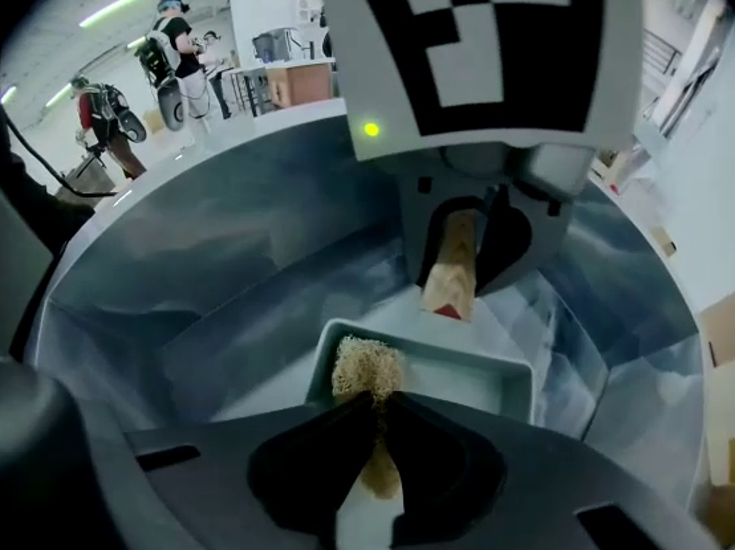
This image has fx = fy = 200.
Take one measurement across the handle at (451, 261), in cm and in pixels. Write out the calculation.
Physical size: about 3.3 cm
Edge pixels: (435, 258), (476, 266)
Apparent size = sqrt((476 - 435)^2 + (266 - 258)^2) = 42 px
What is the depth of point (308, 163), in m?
0.117
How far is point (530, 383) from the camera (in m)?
0.130
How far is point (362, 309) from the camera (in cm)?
17.2
